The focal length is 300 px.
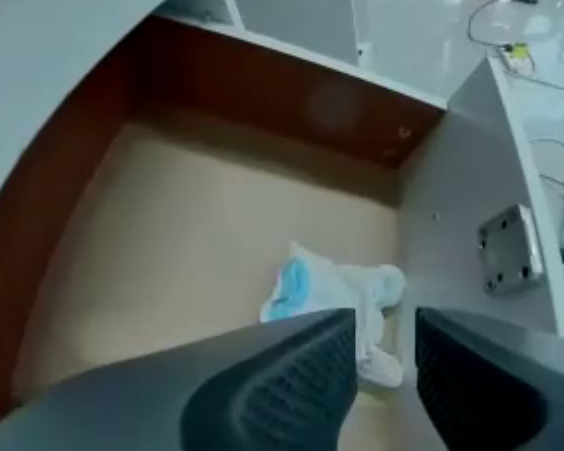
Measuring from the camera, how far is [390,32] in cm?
123.3

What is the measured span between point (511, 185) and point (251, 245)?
21.8 cm

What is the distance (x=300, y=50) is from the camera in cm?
22.8

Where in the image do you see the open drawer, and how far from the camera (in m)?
(147, 239), 0.280 m

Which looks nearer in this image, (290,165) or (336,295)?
(336,295)

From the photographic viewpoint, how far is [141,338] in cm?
25.0

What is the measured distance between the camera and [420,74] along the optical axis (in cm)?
104.6

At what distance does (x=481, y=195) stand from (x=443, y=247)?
0.177 feet

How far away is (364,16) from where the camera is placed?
983 millimetres

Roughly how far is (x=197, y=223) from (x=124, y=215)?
7.0 centimetres

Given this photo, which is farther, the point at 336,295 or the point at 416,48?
the point at 416,48

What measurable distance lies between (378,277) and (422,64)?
3.954 feet

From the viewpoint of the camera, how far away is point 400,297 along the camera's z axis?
10.10 inches

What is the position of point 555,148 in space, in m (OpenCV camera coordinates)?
(0.897, -0.231, 0.701)

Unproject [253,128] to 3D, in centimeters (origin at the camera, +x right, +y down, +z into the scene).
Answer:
(-3.4, -10.2, 31.9)

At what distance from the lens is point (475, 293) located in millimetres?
159

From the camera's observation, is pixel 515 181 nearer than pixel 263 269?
Yes

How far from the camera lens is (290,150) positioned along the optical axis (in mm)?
317
